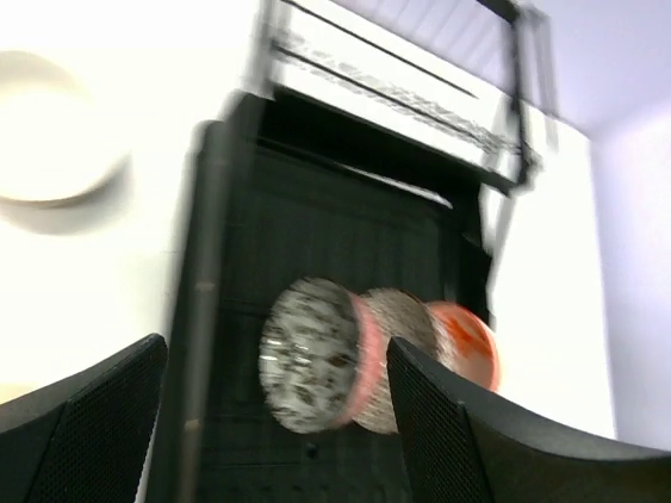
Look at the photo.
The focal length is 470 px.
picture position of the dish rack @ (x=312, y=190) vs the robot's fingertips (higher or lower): higher
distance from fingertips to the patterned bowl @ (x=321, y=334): 23.2 cm
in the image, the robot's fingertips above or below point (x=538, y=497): above
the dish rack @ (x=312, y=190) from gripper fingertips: 33.2 cm
